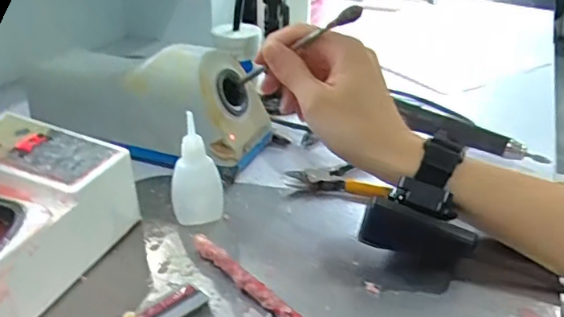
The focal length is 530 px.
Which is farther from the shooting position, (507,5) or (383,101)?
(507,5)

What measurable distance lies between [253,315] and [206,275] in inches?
1.86

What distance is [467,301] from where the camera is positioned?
325 mm

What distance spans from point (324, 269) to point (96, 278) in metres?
0.148

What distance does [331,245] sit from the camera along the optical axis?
370mm

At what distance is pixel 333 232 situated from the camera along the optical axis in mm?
384

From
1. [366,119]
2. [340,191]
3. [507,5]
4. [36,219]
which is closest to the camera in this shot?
[36,219]

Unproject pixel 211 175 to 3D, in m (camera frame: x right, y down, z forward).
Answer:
(-0.050, 0.012, 0.378)

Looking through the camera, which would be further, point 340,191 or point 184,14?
point 184,14

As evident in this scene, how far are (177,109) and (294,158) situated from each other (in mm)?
118

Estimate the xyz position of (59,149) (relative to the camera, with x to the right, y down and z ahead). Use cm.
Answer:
(-15.0, -0.6, 35.4)

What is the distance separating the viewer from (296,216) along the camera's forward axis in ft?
1.311

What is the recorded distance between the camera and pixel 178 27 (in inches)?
31.22

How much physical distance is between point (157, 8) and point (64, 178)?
527 mm

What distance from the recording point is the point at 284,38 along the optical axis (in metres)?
0.388

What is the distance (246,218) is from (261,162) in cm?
8.6

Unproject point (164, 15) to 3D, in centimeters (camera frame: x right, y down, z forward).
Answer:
(-17.7, -21.5, 79.2)

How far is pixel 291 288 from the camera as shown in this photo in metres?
0.333

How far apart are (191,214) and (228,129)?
8.3 cm

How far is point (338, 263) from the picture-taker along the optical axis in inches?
13.88

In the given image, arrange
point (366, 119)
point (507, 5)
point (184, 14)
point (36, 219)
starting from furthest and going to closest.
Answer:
point (507, 5), point (184, 14), point (366, 119), point (36, 219)

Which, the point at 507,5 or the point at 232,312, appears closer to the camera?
the point at 232,312

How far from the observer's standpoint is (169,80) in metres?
0.429
